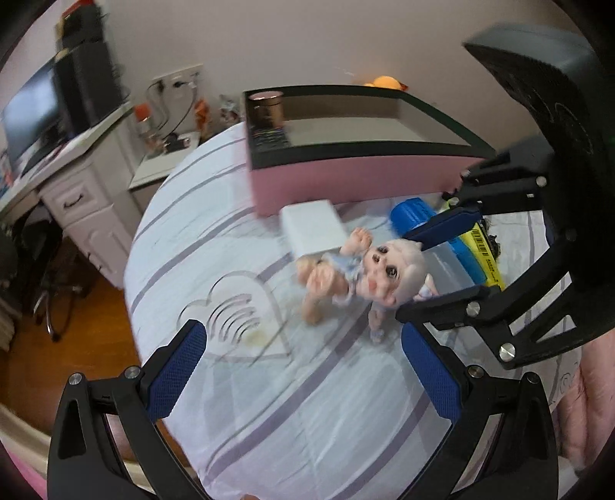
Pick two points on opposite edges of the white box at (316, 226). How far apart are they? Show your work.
Actual size: about 4.0 cm
Edge pixels: (286, 237), (339, 218)
Size in pixels = sqrt((339 - 286)^2 + (237 - 218)^2) = 56 px
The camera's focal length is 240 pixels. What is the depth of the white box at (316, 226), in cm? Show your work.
Distance from the camera = focal length * actual size / size in pixels = 240 * 4.0 / 56 = 17.1 cm
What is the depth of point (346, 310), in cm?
14.1
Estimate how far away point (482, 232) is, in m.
0.17
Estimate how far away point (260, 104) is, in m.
0.27
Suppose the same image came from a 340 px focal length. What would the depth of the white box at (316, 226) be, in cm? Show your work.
Distance from the camera = focal length * actual size / size in pixels = 340 * 4.0 / 56 = 24.3 cm
